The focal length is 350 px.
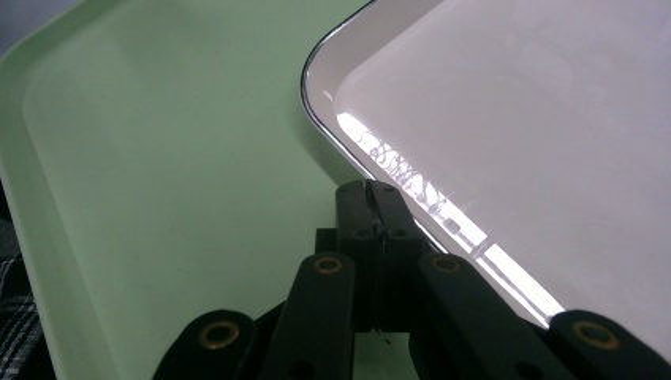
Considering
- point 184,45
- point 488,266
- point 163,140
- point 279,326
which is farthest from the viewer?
point 184,45

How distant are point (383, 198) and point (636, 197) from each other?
3.26 inches

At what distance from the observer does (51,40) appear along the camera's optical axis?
19.5 centimetres

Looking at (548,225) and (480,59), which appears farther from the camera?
(480,59)

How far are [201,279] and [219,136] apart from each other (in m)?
0.062

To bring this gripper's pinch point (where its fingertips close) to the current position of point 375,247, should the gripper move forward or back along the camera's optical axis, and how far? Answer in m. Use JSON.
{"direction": "back", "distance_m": 0.038}

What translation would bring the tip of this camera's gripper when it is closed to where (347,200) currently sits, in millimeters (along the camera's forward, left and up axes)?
(-19, 5, 4)

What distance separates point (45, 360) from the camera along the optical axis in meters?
0.151

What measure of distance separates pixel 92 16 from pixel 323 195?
0.603ft

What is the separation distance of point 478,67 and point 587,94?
3.9 cm

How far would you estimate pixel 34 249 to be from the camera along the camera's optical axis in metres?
0.133

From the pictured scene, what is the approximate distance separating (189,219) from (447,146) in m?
0.105

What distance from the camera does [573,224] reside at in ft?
0.354

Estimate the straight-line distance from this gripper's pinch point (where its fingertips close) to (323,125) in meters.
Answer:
0.044

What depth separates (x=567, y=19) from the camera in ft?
0.446

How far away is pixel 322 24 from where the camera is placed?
0.544 ft

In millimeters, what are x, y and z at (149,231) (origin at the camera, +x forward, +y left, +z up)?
(141, 76, -17)

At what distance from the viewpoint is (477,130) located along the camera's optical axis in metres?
0.127

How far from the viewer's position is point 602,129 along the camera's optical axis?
0.117 metres

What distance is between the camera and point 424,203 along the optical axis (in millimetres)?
121

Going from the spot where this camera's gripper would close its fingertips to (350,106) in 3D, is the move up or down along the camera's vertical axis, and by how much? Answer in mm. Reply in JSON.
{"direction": "up", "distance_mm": 41}

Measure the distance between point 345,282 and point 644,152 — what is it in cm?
11.3

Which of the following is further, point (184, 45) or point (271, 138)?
point (184, 45)

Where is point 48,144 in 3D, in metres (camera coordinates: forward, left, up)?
(0.171, 0.144, 0.022)

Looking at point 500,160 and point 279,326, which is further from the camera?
point 500,160

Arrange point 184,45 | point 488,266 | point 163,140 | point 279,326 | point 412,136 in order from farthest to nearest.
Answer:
point 184,45, point 163,140, point 412,136, point 488,266, point 279,326

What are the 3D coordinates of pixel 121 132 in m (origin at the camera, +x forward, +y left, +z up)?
(0.166, 0.104, 0.028)
